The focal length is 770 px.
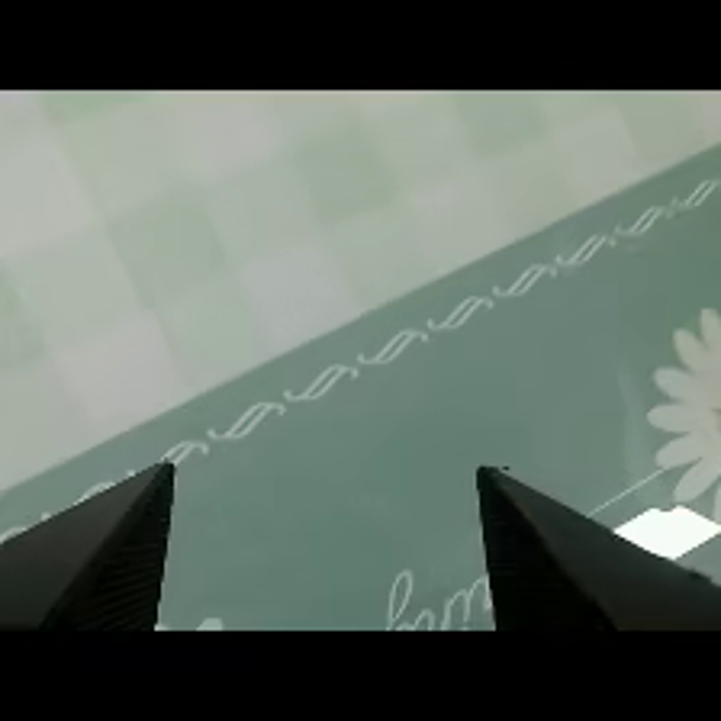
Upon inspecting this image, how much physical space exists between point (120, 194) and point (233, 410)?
0.303ft

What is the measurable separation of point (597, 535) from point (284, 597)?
23.7cm

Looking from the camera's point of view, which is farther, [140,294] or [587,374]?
[587,374]

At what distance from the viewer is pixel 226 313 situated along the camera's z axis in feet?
0.994

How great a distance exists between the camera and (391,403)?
32.4 cm

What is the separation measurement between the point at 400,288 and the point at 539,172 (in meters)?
0.085

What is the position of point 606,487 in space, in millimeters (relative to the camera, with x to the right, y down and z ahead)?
(125, 53, 357)

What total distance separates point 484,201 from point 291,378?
11.5 centimetres

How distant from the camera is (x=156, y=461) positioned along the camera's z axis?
29.7cm

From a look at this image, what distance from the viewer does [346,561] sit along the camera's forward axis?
32.1 cm

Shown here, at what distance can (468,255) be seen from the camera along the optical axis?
333mm

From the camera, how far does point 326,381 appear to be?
0.316 meters

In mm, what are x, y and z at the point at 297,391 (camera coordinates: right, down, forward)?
(-15, 7, 313)

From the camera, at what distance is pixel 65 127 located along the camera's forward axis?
28.4 centimetres

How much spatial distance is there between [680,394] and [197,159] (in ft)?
0.809

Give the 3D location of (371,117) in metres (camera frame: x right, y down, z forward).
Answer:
(0.015, -0.106, 0.320)

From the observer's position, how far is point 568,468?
1.151ft

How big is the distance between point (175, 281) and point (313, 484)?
0.322 feet

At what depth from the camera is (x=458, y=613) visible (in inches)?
13.27

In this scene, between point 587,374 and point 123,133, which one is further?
point 587,374
